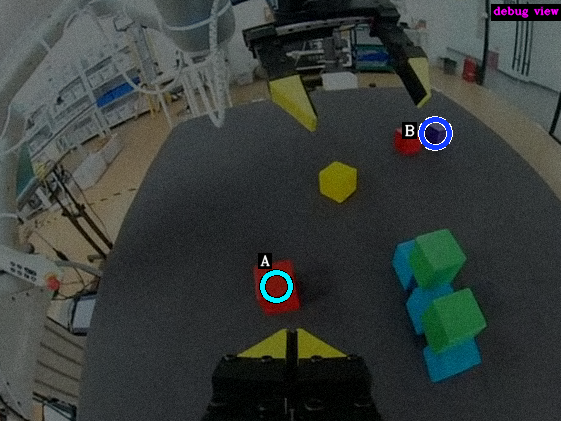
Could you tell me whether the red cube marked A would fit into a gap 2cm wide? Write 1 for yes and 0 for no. 0
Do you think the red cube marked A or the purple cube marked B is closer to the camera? red cube
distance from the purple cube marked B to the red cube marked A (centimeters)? 32.9
